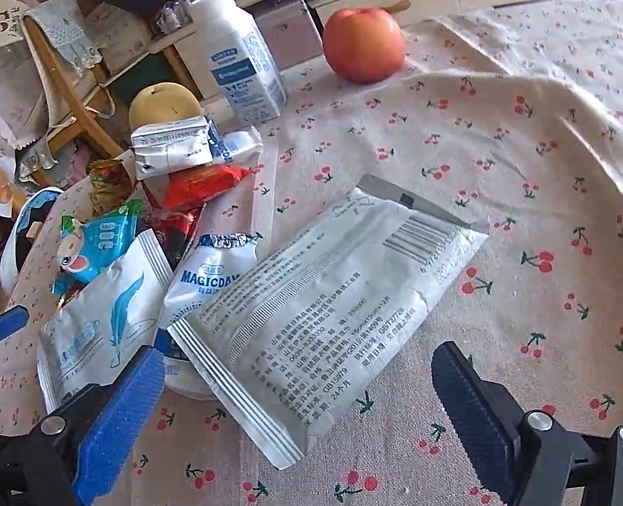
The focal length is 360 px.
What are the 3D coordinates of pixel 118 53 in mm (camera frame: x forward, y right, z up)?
(1243, -849, 885)

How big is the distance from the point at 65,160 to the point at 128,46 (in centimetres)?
65.4

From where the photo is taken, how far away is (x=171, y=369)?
0.533 feet

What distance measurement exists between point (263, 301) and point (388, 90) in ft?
0.71

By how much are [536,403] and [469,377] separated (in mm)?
63

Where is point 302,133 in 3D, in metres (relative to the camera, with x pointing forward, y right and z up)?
(0.291, -0.007, 0.101)

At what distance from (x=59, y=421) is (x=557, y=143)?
10.81 inches

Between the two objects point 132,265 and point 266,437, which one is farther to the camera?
point 132,265

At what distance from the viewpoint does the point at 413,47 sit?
1.065 ft

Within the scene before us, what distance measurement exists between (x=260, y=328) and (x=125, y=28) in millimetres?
1633

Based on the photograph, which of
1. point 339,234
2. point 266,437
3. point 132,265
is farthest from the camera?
point 132,265

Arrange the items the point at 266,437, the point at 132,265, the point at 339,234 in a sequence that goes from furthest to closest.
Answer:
the point at 132,265 → the point at 339,234 → the point at 266,437

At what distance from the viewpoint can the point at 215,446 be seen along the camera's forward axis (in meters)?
0.16

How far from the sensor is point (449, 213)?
0.17 m

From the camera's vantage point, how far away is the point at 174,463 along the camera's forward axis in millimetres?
157

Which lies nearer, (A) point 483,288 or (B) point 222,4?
(A) point 483,288

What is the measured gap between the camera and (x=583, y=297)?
13.1cm

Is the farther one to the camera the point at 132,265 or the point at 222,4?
the point at 222,4

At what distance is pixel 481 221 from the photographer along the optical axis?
0.18m

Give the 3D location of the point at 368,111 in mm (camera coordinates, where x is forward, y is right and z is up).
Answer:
(276, 47, 115)

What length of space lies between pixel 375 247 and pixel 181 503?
162mm

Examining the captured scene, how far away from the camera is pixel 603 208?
0.482 feet

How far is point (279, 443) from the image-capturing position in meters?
0.11
